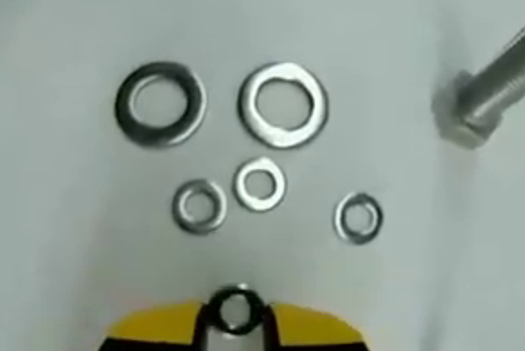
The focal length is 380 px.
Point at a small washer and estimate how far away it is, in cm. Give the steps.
Pixel: (263, 166)
Endpoints: (259, 157), (259, 211)
Size in the image = 211 − 157 = 54 px
True size ≈ 2.0 cm
Distance from the camera = focal length × true size ÷ size in the image = 380 × 2.0 ÷ 54 = 14.1 cm
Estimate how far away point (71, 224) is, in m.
0.131
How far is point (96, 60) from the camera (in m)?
0.154
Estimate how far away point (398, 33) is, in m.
0.159
